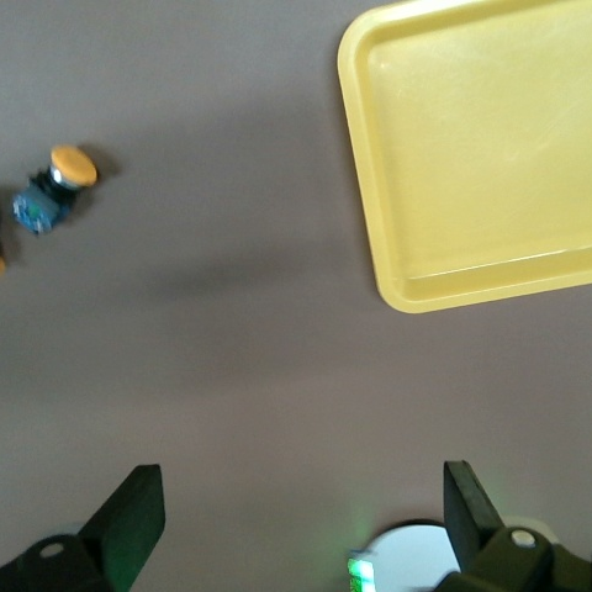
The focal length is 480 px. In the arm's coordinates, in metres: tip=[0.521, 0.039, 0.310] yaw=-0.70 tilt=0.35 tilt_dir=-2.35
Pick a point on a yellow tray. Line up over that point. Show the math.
Yellow tray: at (539, 141)
Spot straight below the gripper: (329, 207)
Offset right in the picture ≈ 0.185 m
Offset up in the picture ≈ 0.059 m
Picture right, in the arm's axes = (cos(yaw), sin(yaw)) = (cos(-0.70), sin(-0.70)) = (0.765, -0.644)
Picture up, in the arm's axes = (-sin(yaw), cos(yaw)) = (0.644, 0.765)
Move = offset right * picture right + offset up * picture up = 0.185 * (0.765, -0.644) + 0.059 * (0.644, 0.765) = (0.180, -0.074) m
Goal = tip + move = (0.521, 0.039) + (0.180, -0.074) = (0.701, -0.035) m
Distance to move = sqrt(0.180^2 + (-0.074)^2) = 0.195 m
Lined up already (within 0.02 m)? 0.195 >= 0.02, so no
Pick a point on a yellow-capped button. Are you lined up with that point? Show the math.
Yellow-capped button: at (70, 160)
Spot straight below the gripper: (329, 207)
Offset right in the picture ≈ -0.221 m
Offset up in the picture ≈ 0.051 m
Picture right, in the arm's axes = (cos(yaw), sin(yaw)) = (cos(-0.70), sin(-0.70)) = (0.765, -0.644)
Picture up, in the arm's axes = (-sin(yaw), cos(yaw)) = (0.644, 0.765)
Move = offset right * picture right + offset up * picture up = -0.221 * (0.765, -0.644) + 0.051 * (0.644, 0.765) = (-0.136, 0.181) m
Goal = tip + move = (0.521, 0.039) + (-0.136, 0.181) = (0.385, 0.220) m
Distance to move = sqrt((-0.136)^2 + 0.181^2) = 0.226 m
Lined up (within 0.02 m)? 0.226 >= 0.02, so no
